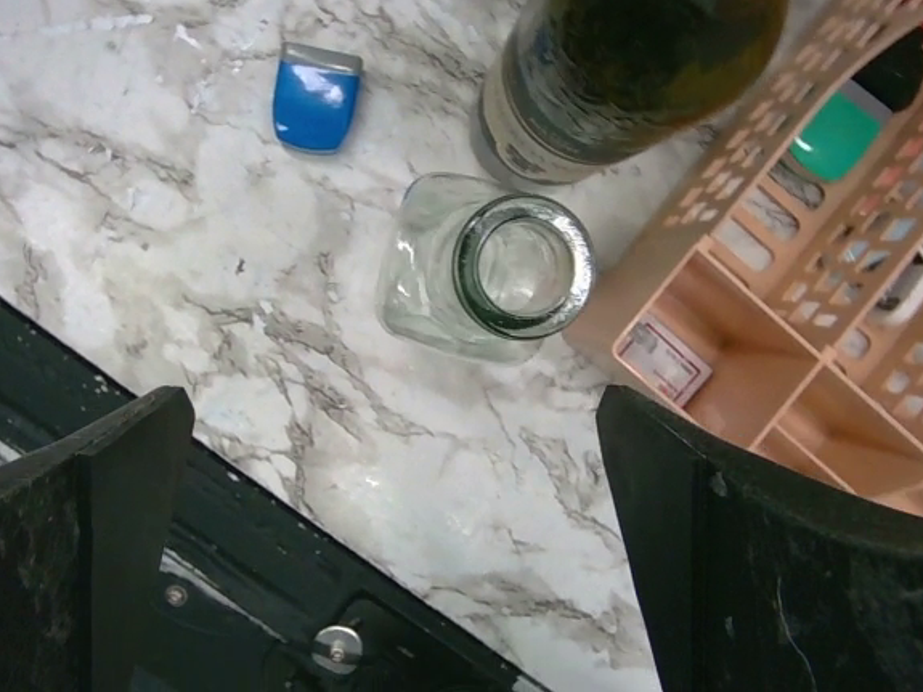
1. In standard pixel coordinates, does the dark green bottle at 641,44 have a larger x-coordinate than the blue cap at 315,74?
yes
2. Suppose the planner mirrors the frame horizontally. Which side, right or left, holds the dark green bottle at 641,44?
left
3. Rebuilding this photo as paper cutout layers, should the blue cap at 315,74 be placed in front of the dark green bottle at 641,44?
no
